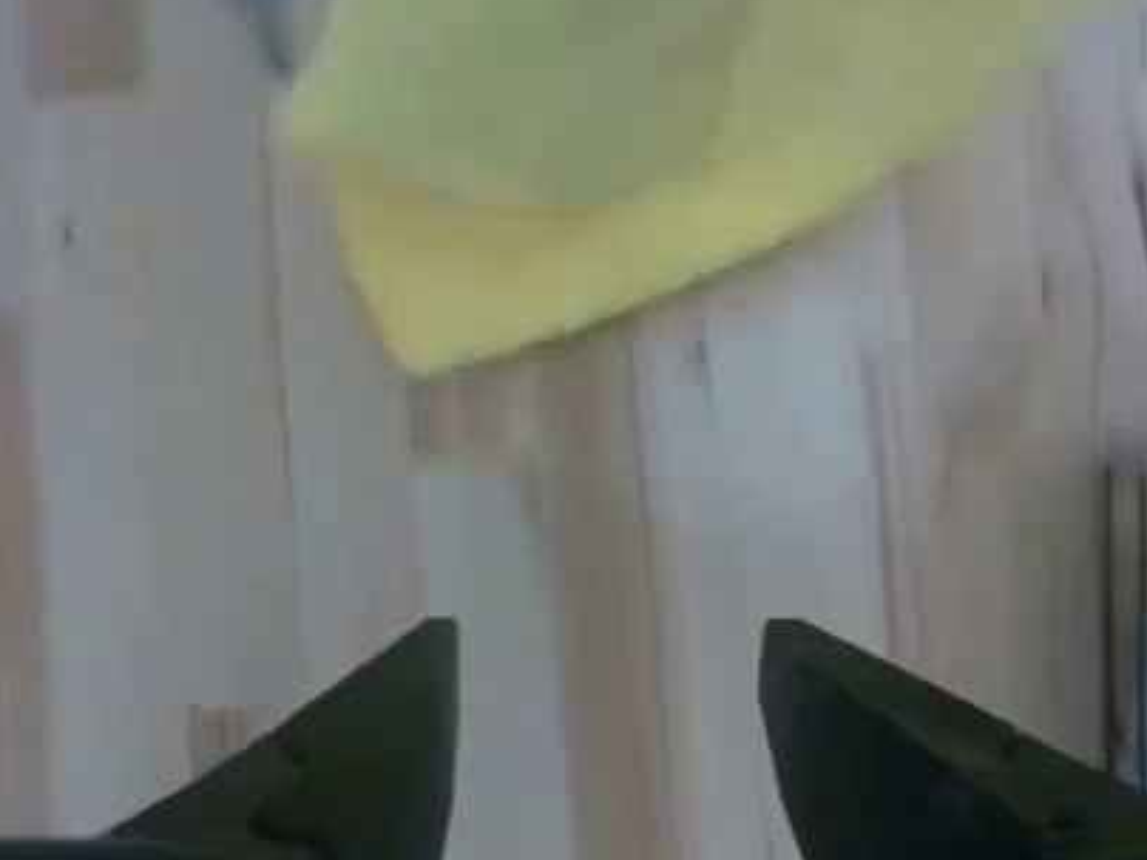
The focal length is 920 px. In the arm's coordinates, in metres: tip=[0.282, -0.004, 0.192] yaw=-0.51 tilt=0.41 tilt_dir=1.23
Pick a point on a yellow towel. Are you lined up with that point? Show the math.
Yellow towel: pixel (580, 134)
Going straight down, the gripper lands at: (601, 576)
Error right in the picture: about -0.006 m
Error up in the picture: about 0.155 m
Picture right, in the arm's axes = (cos(yaw), sin(yaw)) = (cos(-0.51), sin(-0.51)) = (0.873, -0.488)
Picture up, in the arm's axes = (-sin(yaw), cos(yaw)) = (0.488, 0.873)
Move = error right * picture right + error up * picture up = -0.006 * (0.873, -0.488) + 0.155 * (0.488, 0.873) = (0.070, 0.138) m
Goal = tip + move = (0.282, -0.004) + (0.070, 0.138) = (0.352, 0.134) m
Distance to move = sqrt(0.070^2 + 0.138^2) = 0.155 m
Lined up (within 0.02 m)? 0.155 >= 0.02, so no
